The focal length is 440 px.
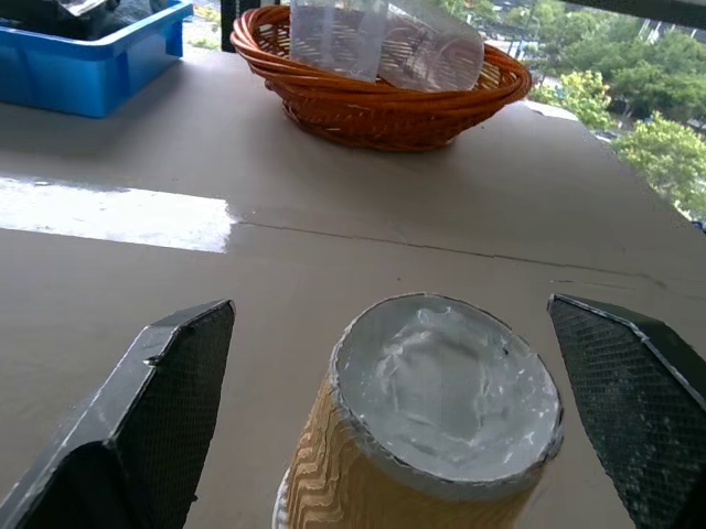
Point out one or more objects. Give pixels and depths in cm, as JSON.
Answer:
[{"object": "cup", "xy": [441, 424], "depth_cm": 8.4}]

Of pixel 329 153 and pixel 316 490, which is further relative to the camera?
pixel 329 153

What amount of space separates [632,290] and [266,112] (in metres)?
0.346

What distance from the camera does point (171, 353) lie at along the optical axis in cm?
7.0

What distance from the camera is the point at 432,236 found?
0.981ft

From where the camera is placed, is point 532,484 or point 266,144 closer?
point 532,484

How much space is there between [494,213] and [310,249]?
0.516ft

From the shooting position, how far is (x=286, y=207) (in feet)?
0.986

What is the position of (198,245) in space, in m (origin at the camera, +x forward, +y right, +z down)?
(0.254, -0.088, -0.012)

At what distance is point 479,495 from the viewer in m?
0.076

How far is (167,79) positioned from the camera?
450mm

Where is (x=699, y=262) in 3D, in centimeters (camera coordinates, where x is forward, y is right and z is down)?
(32.8, 26.9, -0.2)

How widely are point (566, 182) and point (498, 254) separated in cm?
17.2

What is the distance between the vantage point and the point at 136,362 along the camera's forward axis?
6.7cm

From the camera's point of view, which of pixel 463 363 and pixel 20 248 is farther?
pixel 20 248

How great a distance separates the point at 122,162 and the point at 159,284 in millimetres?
140

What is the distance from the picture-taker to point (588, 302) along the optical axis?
0.090 m

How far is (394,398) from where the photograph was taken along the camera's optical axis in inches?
3.42
